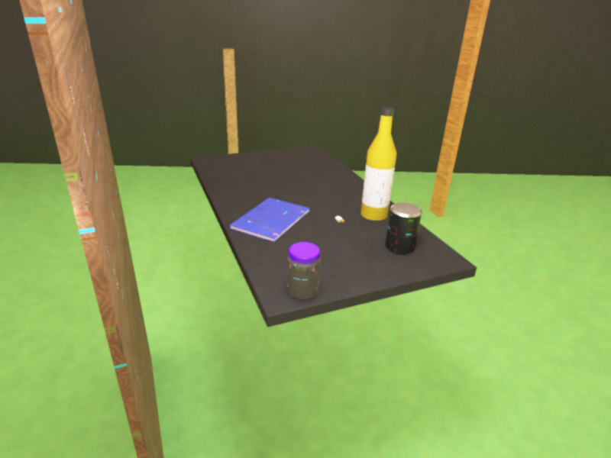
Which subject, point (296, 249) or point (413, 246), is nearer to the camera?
point (296, 249)

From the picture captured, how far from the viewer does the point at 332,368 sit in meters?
1.920

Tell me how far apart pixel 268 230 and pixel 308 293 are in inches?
11.26

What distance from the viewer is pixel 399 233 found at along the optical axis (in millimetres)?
1019

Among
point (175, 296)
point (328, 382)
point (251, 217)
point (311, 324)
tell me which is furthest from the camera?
point (175, 296)

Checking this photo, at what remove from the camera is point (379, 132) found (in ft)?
3.634

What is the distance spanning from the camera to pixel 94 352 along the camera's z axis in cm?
195.2

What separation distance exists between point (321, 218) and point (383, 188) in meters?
0.189

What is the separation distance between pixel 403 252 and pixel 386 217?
7.65 inches

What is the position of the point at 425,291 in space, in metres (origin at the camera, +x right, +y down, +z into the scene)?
(0.682, 0.353, 2.438)

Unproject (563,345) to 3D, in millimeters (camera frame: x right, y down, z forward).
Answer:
(1258, 568, 2098)

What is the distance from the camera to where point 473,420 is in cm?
170.9

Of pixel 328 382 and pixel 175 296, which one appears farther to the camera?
pixel 175 296

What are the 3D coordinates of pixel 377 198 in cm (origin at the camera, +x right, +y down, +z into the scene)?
(19.6, -8.2, 116.7)

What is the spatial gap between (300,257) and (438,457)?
3.871ft

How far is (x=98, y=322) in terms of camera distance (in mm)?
2122

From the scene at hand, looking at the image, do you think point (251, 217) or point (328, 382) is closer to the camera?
point (251, 217)

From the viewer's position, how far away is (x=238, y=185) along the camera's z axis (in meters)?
1.377

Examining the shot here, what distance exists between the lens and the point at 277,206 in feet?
4.043

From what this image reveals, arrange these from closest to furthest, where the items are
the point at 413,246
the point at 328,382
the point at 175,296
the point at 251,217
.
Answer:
1. the point at 413,246
2. the point at 251,217
3. the point at 328,382
4. the point at 175,296

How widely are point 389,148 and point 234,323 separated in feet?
4.492

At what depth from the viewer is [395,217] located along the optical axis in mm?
1010

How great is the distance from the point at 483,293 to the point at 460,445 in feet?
3.380
